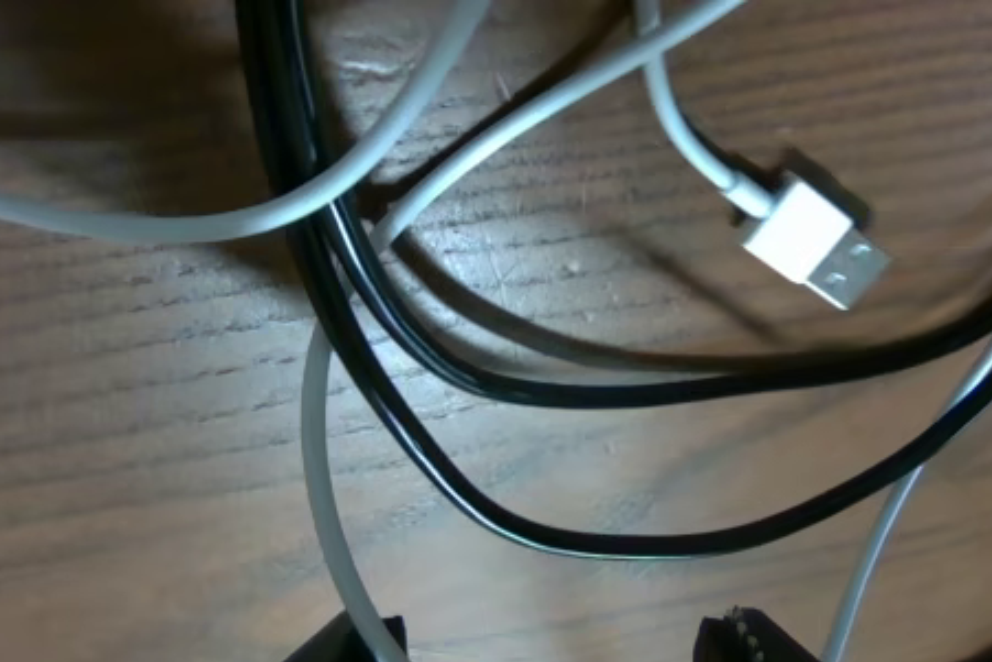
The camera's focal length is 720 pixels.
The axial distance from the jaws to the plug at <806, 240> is 48mm.
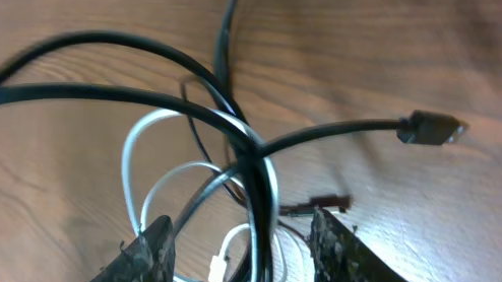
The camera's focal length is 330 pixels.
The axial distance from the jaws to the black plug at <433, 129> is 117mm.
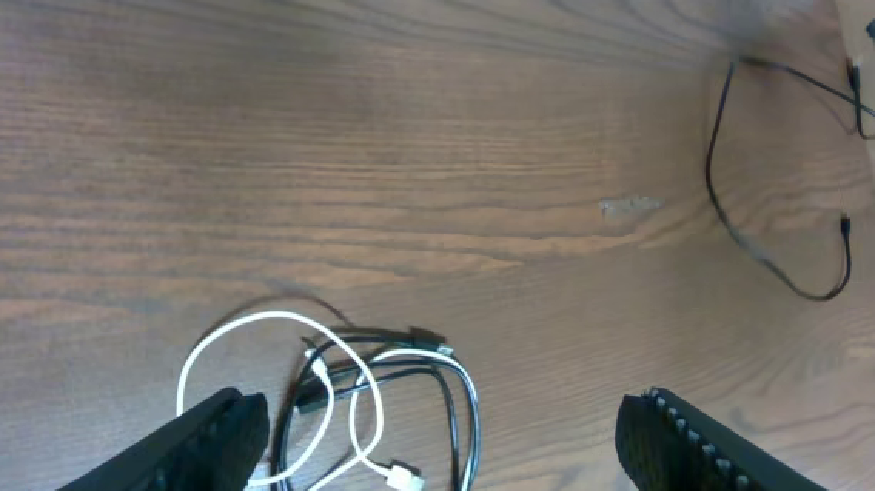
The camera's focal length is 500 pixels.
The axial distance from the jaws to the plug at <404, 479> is 176mm.
